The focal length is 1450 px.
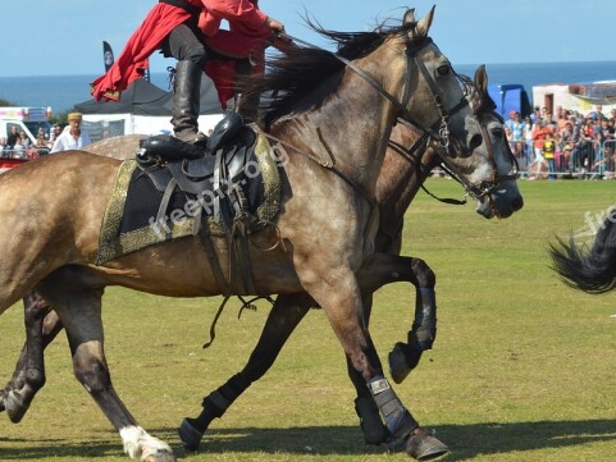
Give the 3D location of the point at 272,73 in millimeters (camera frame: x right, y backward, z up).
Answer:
(-221, -8975, 972)

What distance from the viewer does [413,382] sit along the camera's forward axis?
37.0 feet

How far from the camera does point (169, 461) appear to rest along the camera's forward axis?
8.28 meters

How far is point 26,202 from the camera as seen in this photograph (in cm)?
827

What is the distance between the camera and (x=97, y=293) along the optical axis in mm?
8857

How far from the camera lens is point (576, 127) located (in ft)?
123

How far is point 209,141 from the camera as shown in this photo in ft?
28.1

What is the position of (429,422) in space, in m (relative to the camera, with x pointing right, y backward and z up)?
(0.80, -9.64, -1.27)

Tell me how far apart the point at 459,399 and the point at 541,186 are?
24744mm

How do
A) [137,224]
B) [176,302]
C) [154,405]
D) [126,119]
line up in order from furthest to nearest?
[126,119]
[176,302]
[154,405]
[137,224]

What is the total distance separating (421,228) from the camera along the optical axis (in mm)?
25590

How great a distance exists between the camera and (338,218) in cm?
837

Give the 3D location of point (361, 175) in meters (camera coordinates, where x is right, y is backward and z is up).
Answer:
(0.32, -8.61, 0.33)

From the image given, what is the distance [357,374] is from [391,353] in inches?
13.4

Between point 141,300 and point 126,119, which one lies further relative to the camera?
point 126,119

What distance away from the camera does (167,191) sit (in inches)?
332

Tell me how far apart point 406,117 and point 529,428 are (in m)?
2.20

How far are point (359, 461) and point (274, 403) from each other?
6.82 feet

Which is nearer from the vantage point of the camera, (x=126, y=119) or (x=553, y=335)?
(x=553, y=335)

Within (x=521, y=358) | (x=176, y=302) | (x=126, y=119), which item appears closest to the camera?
(x=521, y=358)

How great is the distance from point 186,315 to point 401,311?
7.54 feet

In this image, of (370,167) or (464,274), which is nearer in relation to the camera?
(370,167)

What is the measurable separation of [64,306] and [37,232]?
2.34ft
